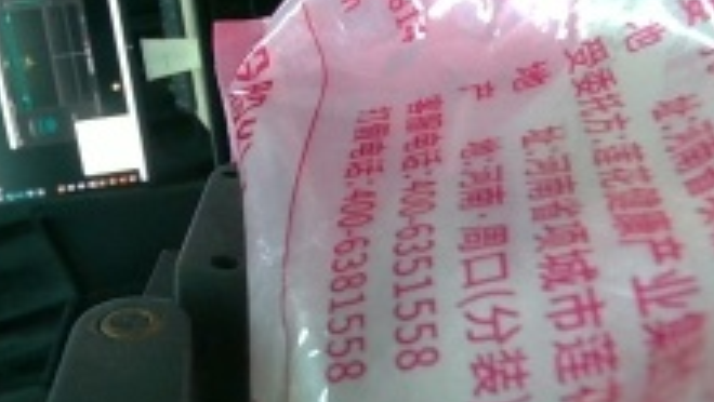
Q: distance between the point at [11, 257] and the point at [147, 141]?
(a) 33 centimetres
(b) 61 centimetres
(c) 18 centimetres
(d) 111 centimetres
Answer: b
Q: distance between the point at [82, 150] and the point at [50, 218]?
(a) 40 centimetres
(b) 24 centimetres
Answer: b
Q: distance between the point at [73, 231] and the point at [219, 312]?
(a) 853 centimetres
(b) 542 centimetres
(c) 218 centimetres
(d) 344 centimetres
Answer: c
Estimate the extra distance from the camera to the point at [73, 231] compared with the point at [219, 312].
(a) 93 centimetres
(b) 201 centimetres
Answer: b
